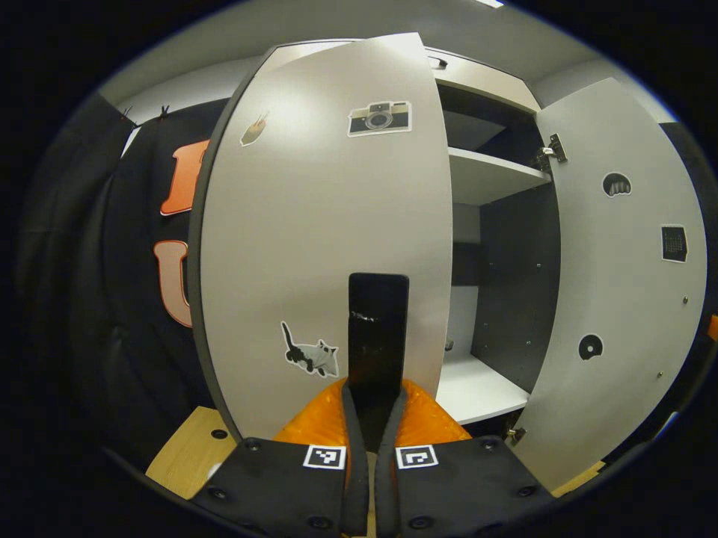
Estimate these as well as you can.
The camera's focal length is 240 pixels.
How far does the camera sit from the spot at [185, 300]? No need to be exact.
62 centimeters
How far does the camera sit from the spot at [205, 311]? No need to be exact.
22 centimeters
How far does the camera sit from the spot at [177, 291]? No need to be exact.
61 centimeters
How far does the camera sit from the spot at [445, 190]? No need to be exact.
14 centimeters
How far does the camera sit from the spot at [330, 208]? No need to be exact.
17 centimeters
How far does the camera sit from the spot at [274, 338]? No need to be exact.
19 centimeters
